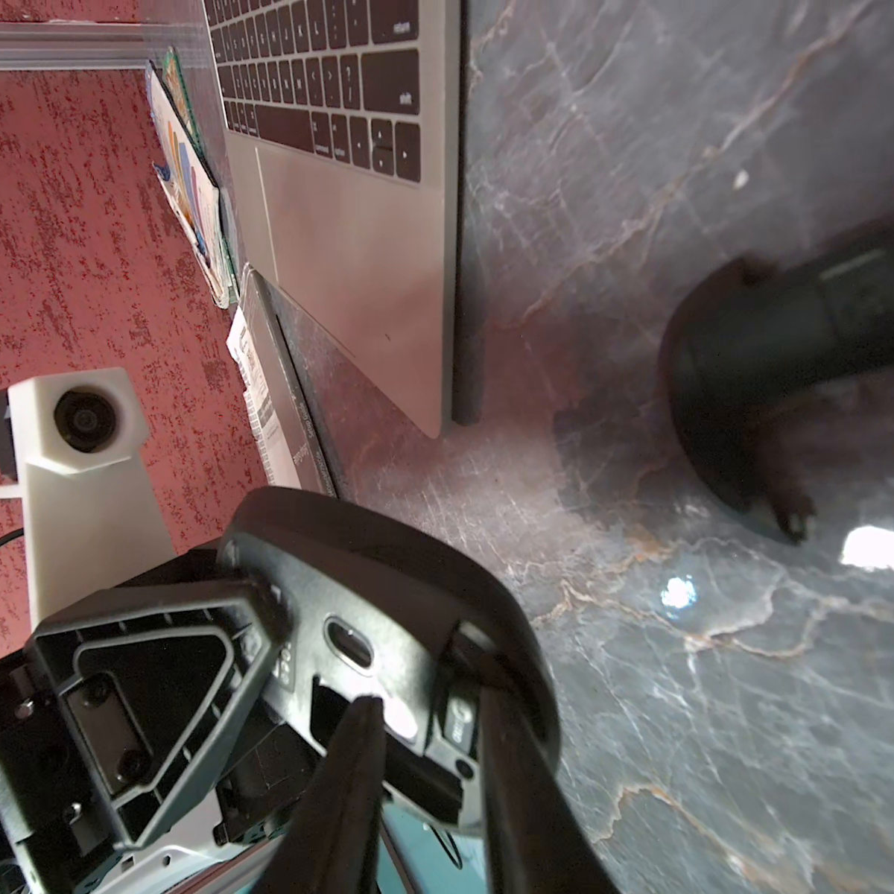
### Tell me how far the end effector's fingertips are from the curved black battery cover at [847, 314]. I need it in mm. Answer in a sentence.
Right now, the curved black battery cover at [847, 314] is 100 mm from the gripper tips.

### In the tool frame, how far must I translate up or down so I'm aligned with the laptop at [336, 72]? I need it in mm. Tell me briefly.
Move the gripper 120 mm up.

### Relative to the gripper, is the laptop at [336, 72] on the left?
yes

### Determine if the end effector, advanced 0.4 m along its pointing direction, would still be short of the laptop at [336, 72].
no

